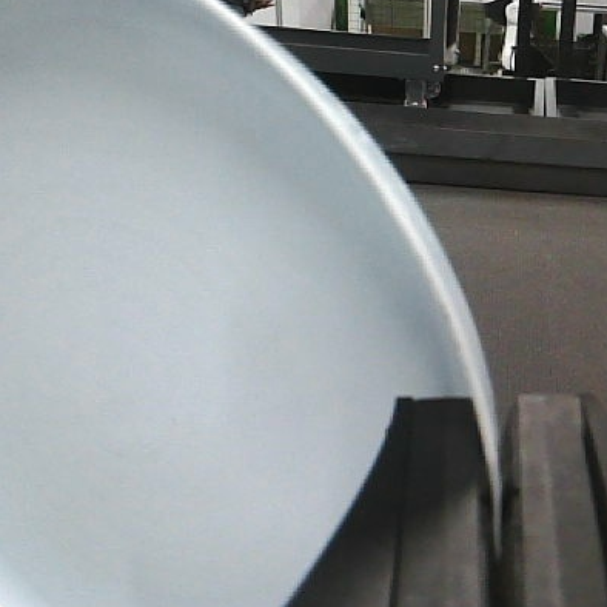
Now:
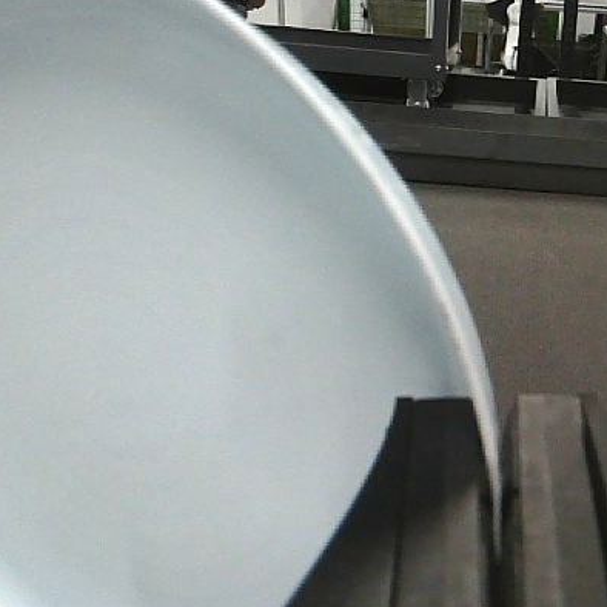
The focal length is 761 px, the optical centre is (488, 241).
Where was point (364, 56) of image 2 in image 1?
[362, 56]
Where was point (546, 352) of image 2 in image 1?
[544, 354]
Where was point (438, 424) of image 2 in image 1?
on the gripper
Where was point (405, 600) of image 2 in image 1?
on the gripper
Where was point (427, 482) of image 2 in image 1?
on the gripper
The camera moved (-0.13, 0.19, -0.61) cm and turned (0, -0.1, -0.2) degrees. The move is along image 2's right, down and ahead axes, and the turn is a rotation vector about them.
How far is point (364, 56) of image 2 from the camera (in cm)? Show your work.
In image 1: (362, 56)
Lens distortion: small
Corrected for the turn = (362, 56) rotated by (0, 0.1, 0.2) degrees = (364, 56)
Shift in x = 364 - 364 = 0 px, too small to triangulate
Depth by eye ≈ 167.9 cm
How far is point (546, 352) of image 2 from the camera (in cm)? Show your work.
In image 1: (544, 354)
Lens distortion: small
Corrected for the turn = (544, 354) rotated by (0, 0.1, 0.2) degrees = (545, 354)
Shift in y = 354 - 352 = 2 px, too small to triangulate
Depth by eye ≈ 65.5 cm
